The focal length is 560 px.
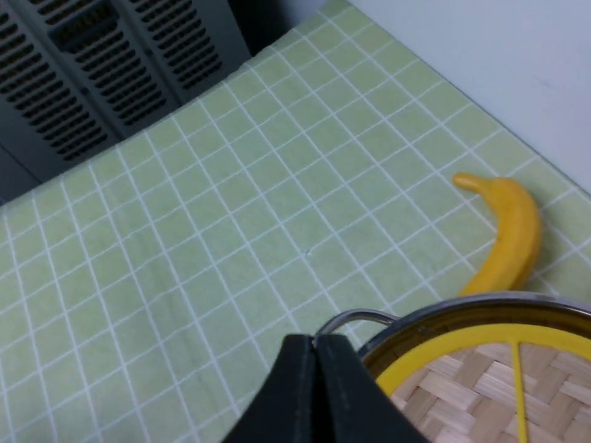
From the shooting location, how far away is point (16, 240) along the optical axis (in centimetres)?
69.6

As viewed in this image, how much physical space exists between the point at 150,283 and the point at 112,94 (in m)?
0.479

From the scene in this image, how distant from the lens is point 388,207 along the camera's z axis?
0.572 metres

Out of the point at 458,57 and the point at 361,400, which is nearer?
the point at 361,400

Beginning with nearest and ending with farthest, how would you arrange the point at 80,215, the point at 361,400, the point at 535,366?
the point at 361,400, the point at 535,366, the point at 80,215

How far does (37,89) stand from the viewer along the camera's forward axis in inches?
34.33

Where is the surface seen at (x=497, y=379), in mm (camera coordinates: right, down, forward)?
(133, 104, 366)

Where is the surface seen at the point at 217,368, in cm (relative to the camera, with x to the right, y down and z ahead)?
(-7.2, 13.7, 51.8)

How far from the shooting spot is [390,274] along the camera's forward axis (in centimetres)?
52.6

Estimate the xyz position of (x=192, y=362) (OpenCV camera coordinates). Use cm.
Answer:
(-9.7, 13.4, 52.9)

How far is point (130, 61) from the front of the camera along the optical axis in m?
0.933

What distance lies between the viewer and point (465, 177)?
1.824ft

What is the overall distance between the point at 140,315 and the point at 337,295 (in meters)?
0.208

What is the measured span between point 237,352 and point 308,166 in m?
0.228

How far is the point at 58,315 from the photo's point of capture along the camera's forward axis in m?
0.607

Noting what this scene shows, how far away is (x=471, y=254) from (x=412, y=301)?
2.79 inches

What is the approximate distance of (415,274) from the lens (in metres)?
0.519

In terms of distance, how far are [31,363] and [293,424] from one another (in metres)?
0.582

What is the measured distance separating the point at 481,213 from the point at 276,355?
23.7 cm

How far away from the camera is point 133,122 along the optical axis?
1.015 metres

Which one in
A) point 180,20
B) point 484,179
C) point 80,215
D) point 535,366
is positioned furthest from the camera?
point 180,20

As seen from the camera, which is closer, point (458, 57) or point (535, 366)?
point (535, 366)

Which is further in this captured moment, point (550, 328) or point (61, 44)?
point (61, 44)
